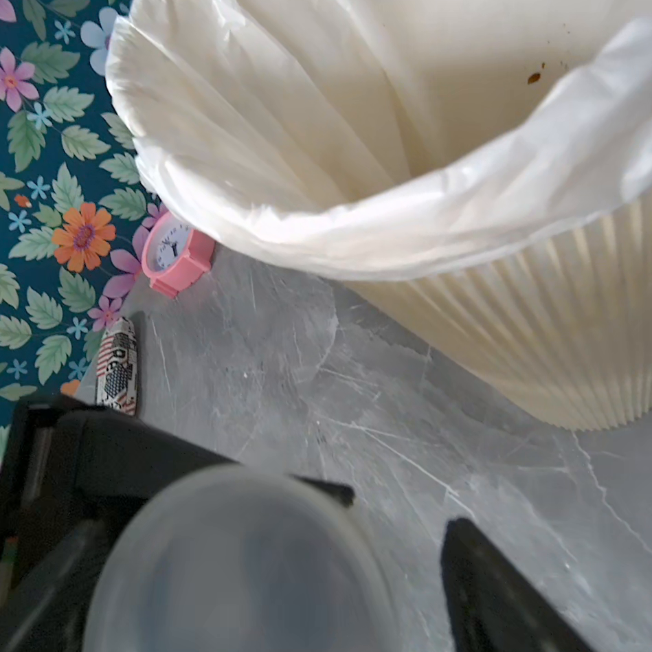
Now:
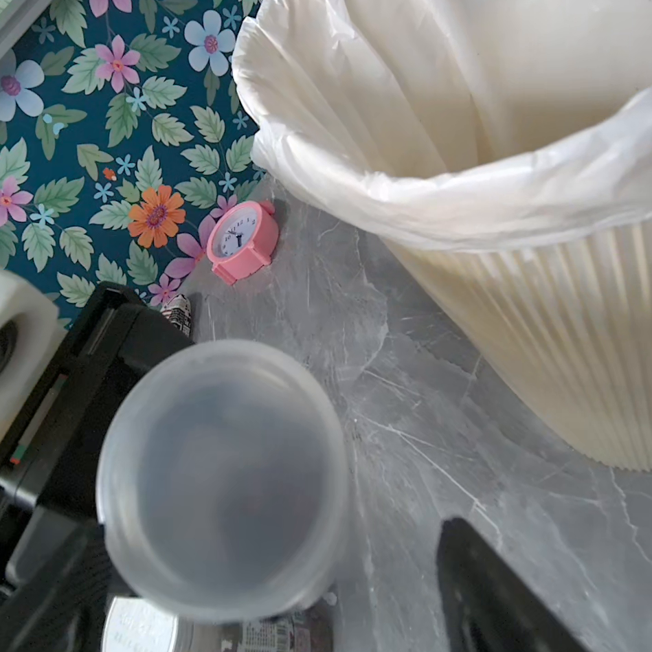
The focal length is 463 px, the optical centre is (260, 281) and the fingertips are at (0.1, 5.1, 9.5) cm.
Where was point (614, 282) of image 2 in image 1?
[558, 283]
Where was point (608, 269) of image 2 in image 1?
[550, 273]
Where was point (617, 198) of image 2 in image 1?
[554, 211]
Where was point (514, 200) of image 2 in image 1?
[428, 229]
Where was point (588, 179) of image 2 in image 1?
[516, 196]
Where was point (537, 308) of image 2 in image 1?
[478, 318]
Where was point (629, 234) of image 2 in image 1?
[570, 238]
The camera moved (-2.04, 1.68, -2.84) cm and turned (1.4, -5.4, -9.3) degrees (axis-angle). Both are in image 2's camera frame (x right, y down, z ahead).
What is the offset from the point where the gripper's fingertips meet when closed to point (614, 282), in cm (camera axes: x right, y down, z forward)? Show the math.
Same point in image 1: (558, 283)
Lens distortion: small
Corrected for the turn = (558, 283) rotated by (-1.4, 5.4, 9.3) degrees = (619, 350)
Parallax in y = 350 − 282 = 68 px
Pixels from centre = 350 − 281 = 69 px
Depth = (focal length × move down − pixels from centre × move ahead) ÷ parallax = (463 × 1.68 − 69 × (-2.84)) ÷ 68 = (777.84 − (-195.96)) ÷ 68 = 973.8 ÷ 68 = 14.3 cm
Right of the camera = (x − centre x) × depth ÷ focal length = (614 − 260) × 14.3 ÷ 463 = 10.9 cm
Down from the camera = (y − centre y) × depth ÷ focal length = (282 − 281) × 14.3 ÷ 463 = 0.0 cm
Offset = (right, down, depth) − fingertips = (10.9, 0.0, 14.3) − (0.1, 5.1, 9.5) = (10.8, -5.1, 4.8) cm
Between the fingers? no
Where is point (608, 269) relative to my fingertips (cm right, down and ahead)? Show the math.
Same point in image 1: (550, 273)
Lens distortion: small
Corrected for the turn = (550, 273) rotated by (-1.4, 5.4, 9.3) degrees = (611, 338)
Parallax in y = 338 − 269 = 69 px
Pixels from centre = 338 − 281 = 57 px
Depth = (focal length × move down − pixels from centre × move ahead) ÷ parallax = (463 × 1.68 − 57 × (-2.84)) ÷ 69 = (777.84 − (-161.88)) ÷ 69 = 939.72 ÷ 69 = 13.6 cm
Right of the camera = (x − centre x) × depth ÷ focal length = (608 − 260) × 13.6 ÷ 463 = 10.2 cm
Down from the camera = (y − centre y) × depth ÷ focal length = (269 − 281) × 13.6 ÷ 463 = -0.4 cm
Offset = (right, down, depth) − fingertips = (10.2, -0.4, 13.6) − (0.1, 5.1, 9.5) = (10.1, -5.5, 4.1) cm
Between the fingers? no
